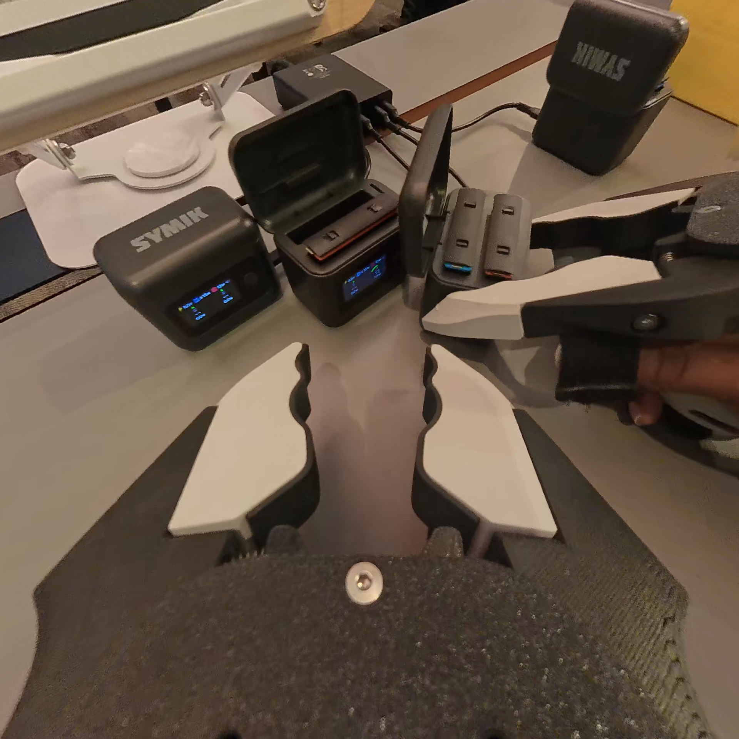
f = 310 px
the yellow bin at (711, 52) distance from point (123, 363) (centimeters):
53.5
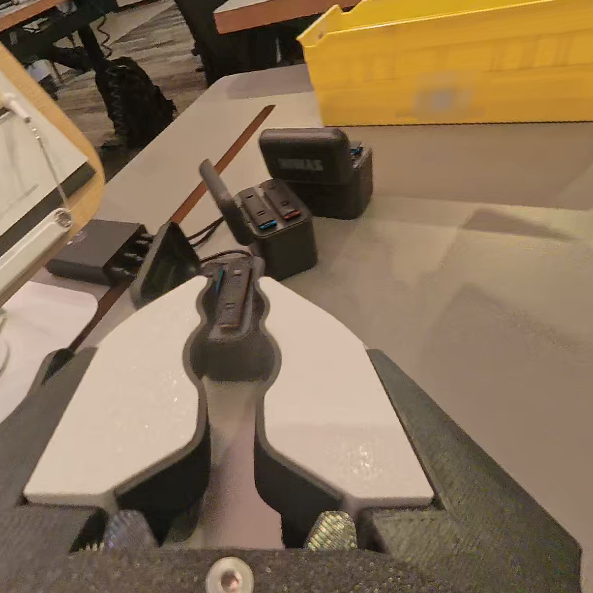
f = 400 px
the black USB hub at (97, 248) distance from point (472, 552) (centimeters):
39.0
